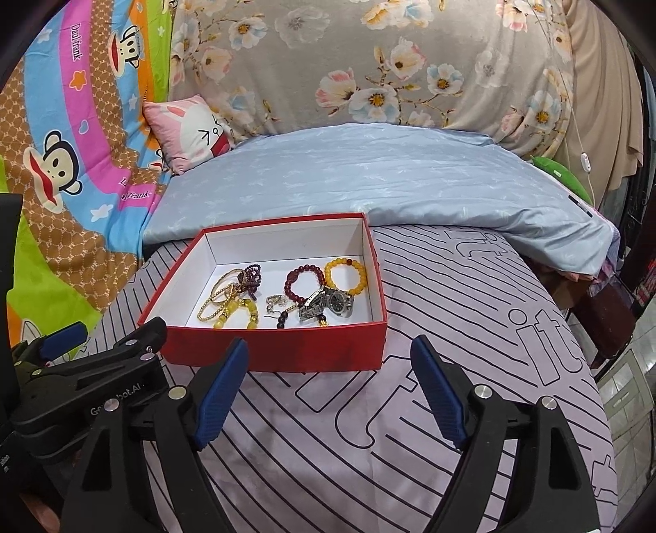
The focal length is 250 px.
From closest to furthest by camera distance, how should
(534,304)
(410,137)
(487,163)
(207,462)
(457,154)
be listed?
(207,462) → (534,304) → (487,163) → (457,154) → (410,137)

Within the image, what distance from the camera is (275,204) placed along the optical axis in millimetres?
436

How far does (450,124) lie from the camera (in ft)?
3.02

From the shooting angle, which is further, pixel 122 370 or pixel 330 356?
pixel 330 356

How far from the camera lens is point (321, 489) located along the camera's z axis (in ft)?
0.45

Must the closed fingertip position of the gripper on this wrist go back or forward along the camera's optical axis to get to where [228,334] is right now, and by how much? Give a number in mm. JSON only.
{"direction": "forward", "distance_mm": 54}

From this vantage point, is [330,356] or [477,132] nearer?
[330,356]

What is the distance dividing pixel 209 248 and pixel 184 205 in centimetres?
25.1

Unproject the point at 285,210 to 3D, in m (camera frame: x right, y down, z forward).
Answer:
(-0.074, -0.110, 0.414)

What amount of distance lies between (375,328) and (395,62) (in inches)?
43.37

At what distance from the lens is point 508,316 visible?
23.8 centimetres

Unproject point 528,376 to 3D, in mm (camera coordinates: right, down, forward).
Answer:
(194, 99, 177)

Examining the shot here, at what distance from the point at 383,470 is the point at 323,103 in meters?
1.19

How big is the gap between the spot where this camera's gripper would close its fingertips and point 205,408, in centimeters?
7.6

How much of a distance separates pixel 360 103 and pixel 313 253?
3.041 ft

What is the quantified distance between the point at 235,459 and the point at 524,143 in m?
1.38

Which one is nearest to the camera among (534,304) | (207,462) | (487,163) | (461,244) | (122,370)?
(122,370)

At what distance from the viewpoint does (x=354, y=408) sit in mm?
191

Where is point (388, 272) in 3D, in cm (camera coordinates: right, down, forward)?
(7.5, -0.4, 31.7)

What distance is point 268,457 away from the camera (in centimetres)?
16.0

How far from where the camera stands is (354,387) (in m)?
0.20

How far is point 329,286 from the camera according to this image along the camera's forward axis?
30.5 centimetres

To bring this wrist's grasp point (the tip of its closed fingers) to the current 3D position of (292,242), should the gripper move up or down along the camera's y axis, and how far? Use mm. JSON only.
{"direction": "up", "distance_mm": 81}

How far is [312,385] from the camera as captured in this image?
210 millimetres

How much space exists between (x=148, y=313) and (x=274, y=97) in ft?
3.49

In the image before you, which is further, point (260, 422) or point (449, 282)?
point (449, 282)

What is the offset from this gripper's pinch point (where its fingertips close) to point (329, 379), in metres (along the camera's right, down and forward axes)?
(-0.002, 0.056, 0.085)
